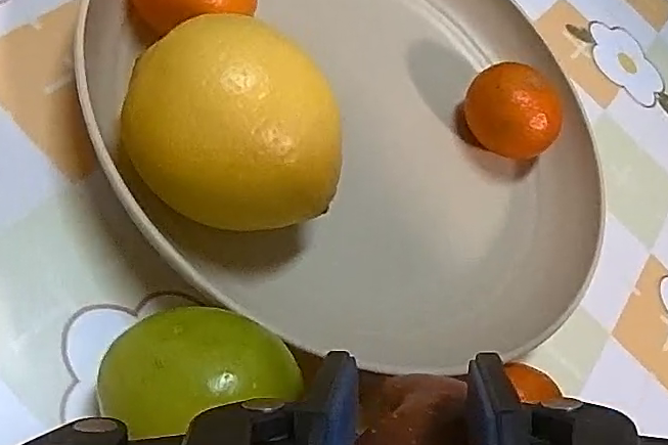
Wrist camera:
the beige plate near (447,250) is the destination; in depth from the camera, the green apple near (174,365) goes farther
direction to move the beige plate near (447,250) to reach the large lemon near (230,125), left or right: left
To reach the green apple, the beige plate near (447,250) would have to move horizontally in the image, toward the left.
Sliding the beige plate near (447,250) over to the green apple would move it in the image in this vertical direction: down.
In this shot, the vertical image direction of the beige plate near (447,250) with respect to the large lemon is down.
